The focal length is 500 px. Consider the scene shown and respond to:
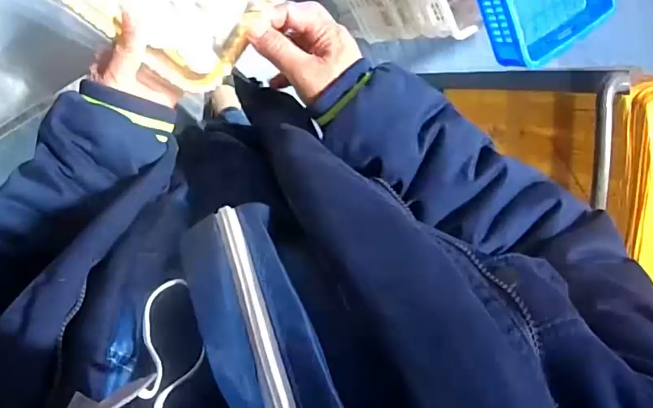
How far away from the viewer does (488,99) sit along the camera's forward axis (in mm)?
1134

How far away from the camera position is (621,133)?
82.9 centimetres

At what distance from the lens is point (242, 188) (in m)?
0.40

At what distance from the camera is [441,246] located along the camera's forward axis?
0.829 feet

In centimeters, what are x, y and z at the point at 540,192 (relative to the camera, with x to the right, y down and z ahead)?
(17.1, -0.3, 36.8)

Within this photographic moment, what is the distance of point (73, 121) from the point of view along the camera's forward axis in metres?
0.34

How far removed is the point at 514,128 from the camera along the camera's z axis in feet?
3.65

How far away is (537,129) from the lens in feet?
3.48

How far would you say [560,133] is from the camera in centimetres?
99.1

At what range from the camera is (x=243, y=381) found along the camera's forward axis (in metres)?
0.18
